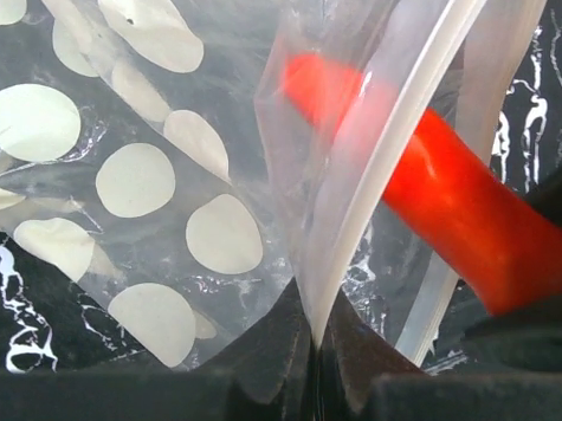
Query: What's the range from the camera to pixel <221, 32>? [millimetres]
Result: Around 276 millimeters.
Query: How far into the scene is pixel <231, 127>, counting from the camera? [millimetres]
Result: The depth is 293 millimeters.
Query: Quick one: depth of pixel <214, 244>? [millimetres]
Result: About 313 millimeters from the camera.
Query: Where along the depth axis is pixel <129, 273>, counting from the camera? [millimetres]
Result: It's about 316 millimeters away.
